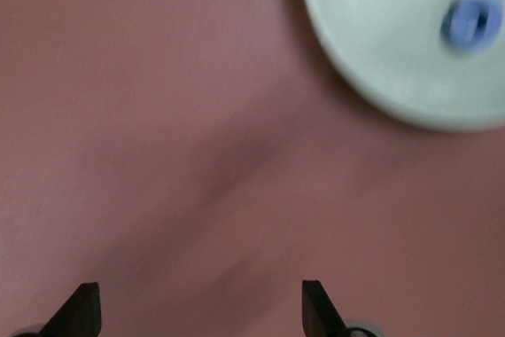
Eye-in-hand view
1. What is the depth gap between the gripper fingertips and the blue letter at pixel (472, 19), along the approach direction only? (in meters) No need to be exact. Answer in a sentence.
Measured along the approach axis, the fingertips are short of the blue letter at pixel (472, 19) by 0.05 meters.
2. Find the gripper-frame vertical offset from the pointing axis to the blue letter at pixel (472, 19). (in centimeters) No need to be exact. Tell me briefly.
Move the gripper 14 centimeters up.
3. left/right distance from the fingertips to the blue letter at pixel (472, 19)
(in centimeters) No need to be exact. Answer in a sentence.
Measured sideways from the fingers, the position of the blue letter at pixel (472, 19) is 16 centimeters right.
